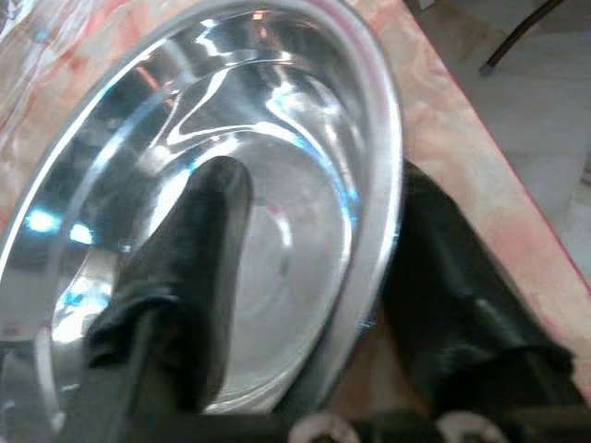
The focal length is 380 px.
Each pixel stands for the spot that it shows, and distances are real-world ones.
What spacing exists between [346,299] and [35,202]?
15.0cm

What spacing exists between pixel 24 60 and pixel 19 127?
7.26 inches

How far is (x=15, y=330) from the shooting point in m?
0.137

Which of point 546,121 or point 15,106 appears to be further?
point 546,121

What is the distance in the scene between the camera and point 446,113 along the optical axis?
4.38 inches

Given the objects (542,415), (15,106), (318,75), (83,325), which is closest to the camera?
(542,415)

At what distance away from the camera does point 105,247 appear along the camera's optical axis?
0.163 metres

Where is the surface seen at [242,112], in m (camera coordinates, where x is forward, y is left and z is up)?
(0.146, 0.021, 0.041)

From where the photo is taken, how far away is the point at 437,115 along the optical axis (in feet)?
0.369

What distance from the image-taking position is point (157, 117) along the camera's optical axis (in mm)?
159

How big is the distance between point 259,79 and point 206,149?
4.1cm

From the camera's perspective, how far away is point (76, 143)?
156 millimetres

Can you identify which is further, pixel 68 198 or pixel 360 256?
pixel 68 198

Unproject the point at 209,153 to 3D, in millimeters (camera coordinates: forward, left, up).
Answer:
(159, 37, 27)

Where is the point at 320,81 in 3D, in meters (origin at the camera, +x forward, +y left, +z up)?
(0.115, -0.008, 0.042)

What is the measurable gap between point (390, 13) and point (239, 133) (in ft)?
0.248

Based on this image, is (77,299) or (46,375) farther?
(77,299)

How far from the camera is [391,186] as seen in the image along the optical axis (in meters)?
0.064

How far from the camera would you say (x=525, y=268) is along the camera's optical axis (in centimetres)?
8.1

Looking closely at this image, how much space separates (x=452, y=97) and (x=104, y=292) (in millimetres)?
157

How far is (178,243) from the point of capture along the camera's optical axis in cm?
6.2

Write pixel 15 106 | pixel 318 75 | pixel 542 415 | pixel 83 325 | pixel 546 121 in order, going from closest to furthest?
pixel 542 415, pixel 318 75, pixel 83 325, pixel 15 106, pixel 546 121

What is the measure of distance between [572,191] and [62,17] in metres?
0.940
